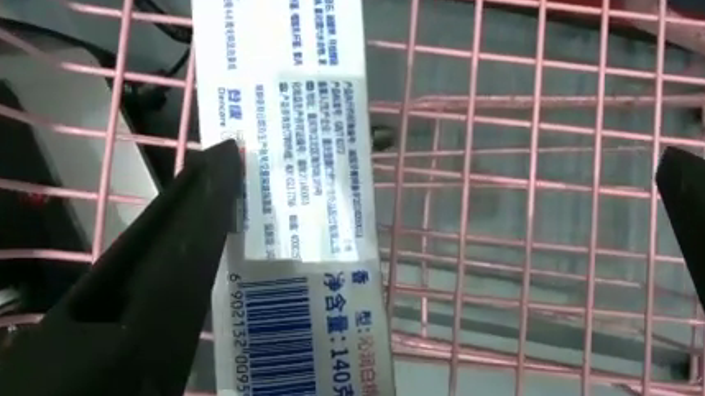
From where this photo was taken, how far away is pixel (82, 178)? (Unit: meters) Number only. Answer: 0.608
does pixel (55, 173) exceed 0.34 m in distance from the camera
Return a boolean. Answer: true
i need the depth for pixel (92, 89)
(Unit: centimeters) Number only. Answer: 61.5
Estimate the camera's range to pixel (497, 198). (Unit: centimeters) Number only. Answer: 79.4
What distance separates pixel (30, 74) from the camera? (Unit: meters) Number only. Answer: 0.624
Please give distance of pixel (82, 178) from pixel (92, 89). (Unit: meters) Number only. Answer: 0.098
